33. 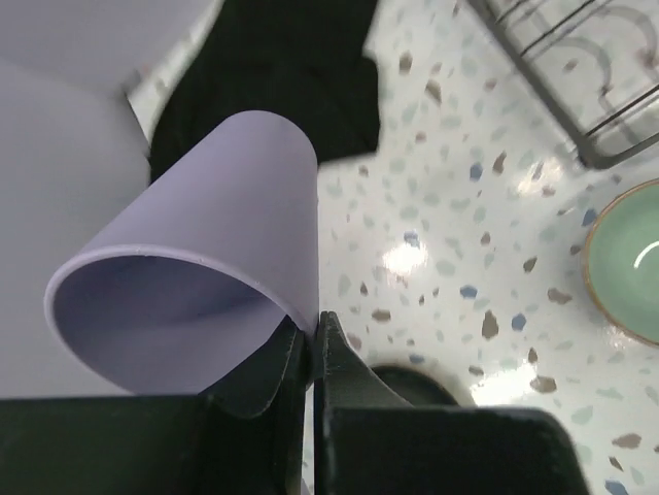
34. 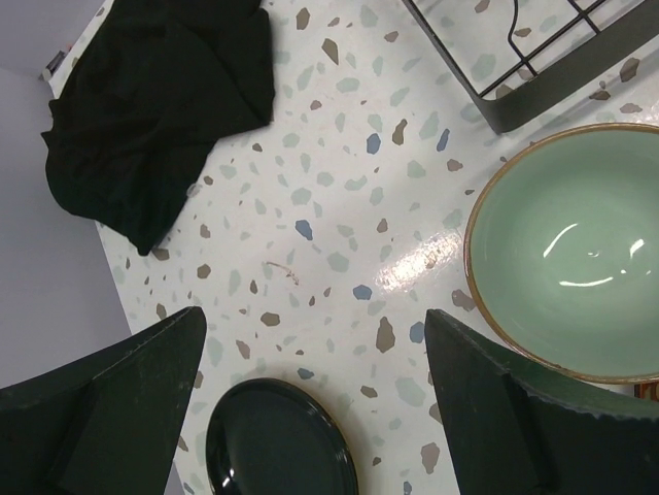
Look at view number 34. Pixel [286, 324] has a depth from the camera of 34.4cm.
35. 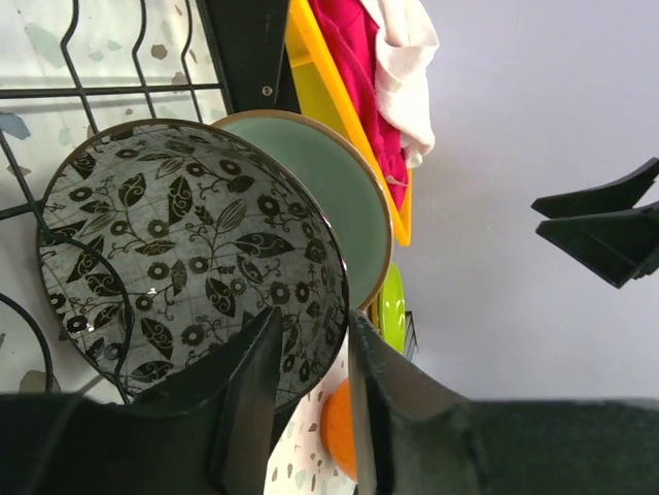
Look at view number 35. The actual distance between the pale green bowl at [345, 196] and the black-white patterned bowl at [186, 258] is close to 8.0cm.
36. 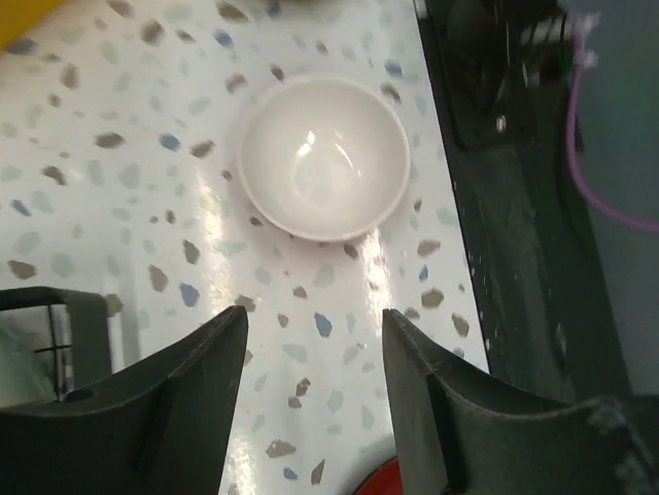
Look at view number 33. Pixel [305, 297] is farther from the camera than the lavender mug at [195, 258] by 2.0cm.
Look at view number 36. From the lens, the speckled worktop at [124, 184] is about 30.7cm away.
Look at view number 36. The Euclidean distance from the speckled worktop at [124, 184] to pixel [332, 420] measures 23.9cm.
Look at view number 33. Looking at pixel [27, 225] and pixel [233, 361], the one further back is pixel [27, 225].
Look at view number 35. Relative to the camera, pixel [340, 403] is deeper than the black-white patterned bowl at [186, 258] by 19.7cm.
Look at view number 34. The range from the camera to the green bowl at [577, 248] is 22.2cm.
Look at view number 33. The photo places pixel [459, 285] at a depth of 38.8cm.
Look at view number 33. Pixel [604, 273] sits 29.6cm from the camera.
